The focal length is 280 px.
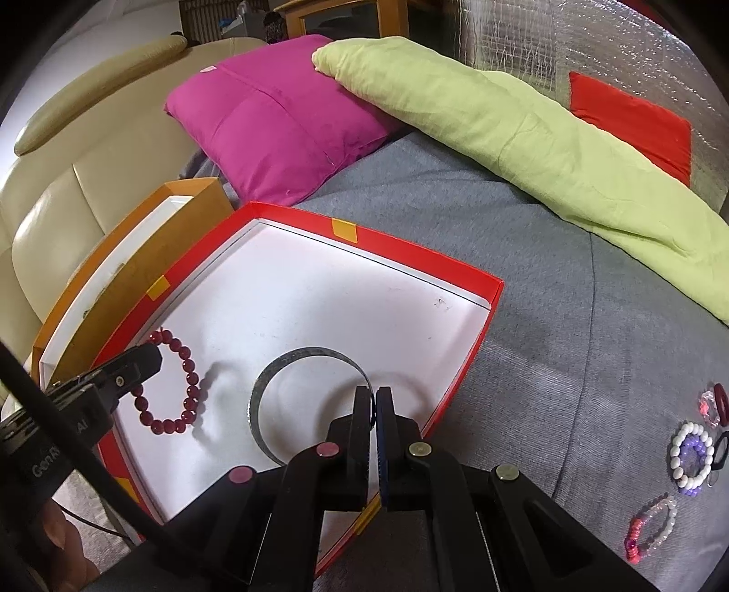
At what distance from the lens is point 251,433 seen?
0.146 metres

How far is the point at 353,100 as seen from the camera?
0.298 metres

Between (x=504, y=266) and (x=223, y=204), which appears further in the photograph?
(x=223, y=204)

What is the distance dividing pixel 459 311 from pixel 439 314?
0.54 inches

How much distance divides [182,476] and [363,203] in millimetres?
290

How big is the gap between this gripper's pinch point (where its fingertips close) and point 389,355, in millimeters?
42

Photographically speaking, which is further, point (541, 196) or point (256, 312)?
point (541, 196)

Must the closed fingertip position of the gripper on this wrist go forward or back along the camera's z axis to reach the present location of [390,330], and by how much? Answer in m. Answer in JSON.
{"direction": "forward", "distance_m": 0.048}

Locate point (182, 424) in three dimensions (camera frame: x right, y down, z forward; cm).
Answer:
(-12.3, 6.8, 14.7)

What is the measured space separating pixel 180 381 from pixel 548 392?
0.858 ft

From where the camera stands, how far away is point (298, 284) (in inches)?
8.40

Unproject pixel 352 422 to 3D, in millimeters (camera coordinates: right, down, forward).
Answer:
(-6, 37, 96)

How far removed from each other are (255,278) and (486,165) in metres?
0.284

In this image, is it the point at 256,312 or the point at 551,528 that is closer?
the point at 551,528

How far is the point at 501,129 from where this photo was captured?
22.8cm

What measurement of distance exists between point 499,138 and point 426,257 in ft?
0.650

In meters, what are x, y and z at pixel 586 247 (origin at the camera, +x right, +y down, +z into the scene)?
(0.232, -0.078, 0.225)

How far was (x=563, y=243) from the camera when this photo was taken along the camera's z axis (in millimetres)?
230

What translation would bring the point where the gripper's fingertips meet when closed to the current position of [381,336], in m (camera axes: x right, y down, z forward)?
(0.007, -0.027, 0.046)

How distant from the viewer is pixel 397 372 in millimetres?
159

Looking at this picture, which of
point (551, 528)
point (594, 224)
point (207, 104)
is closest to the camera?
point (551, 528)

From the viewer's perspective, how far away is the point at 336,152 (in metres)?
0.318

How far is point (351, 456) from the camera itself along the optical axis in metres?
0.079

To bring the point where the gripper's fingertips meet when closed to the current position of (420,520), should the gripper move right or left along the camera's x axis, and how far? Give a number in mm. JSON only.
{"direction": "right", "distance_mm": 25}

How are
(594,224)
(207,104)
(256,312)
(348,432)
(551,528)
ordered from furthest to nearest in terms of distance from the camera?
(207,104) → (594,224) → (256,312) → (348,432) → (551,528)

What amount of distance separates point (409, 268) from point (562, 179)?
0.216m

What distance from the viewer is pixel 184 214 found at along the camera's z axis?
0.241 m
